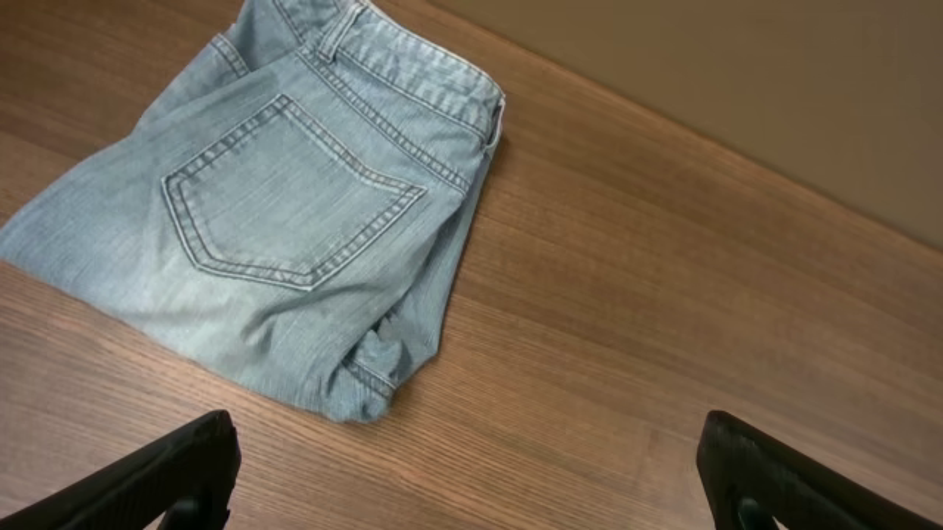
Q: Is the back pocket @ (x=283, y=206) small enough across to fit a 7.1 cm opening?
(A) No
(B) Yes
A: (A) No
